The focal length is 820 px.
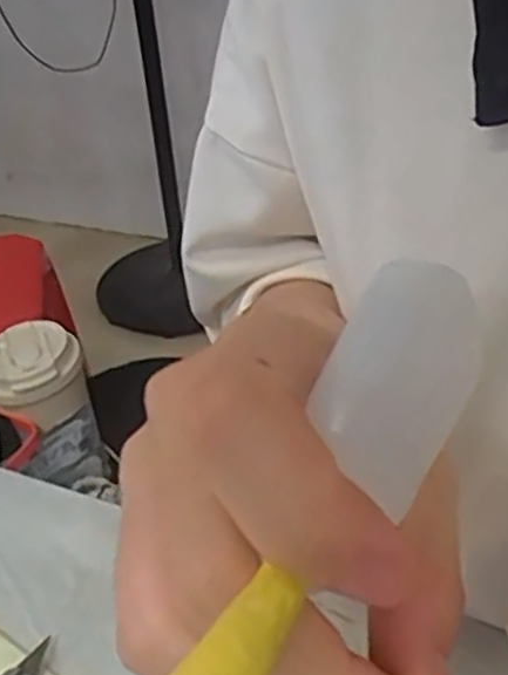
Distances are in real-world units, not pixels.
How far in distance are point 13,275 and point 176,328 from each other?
650mm

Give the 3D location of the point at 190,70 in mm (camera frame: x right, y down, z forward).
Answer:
(-132, -553, 1640)

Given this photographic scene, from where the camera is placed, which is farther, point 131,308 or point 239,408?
point 131,308

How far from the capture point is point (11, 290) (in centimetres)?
106.7

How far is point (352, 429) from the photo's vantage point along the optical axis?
0.15 m

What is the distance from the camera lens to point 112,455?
29.99 inches

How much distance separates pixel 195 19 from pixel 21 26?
2.474 feet

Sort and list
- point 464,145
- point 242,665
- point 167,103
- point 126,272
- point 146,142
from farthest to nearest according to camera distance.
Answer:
point 146,142 → point 126,272 → point 167,103 → point 464,145 → point 242,665

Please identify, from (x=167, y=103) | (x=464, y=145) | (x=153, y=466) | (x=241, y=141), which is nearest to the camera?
(x=153, y=466)

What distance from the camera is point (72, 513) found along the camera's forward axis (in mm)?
327

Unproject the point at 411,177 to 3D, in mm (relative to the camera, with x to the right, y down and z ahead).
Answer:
(42, -43, 216)

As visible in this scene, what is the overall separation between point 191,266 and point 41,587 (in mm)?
131

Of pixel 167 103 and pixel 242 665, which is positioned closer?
pixel 242 665

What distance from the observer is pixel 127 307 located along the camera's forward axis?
5.712ft

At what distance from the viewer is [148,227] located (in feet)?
7.60

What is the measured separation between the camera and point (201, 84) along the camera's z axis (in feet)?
5.40

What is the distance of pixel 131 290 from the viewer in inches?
70.78

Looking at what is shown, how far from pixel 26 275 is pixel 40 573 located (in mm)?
819

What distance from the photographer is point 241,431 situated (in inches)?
5.10

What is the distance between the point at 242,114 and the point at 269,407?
0.634 ft

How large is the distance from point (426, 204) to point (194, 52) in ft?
5.04

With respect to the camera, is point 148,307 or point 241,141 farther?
point 148,307

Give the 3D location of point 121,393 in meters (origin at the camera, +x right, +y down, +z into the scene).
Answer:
(-0.148, 0.060, 0.925)
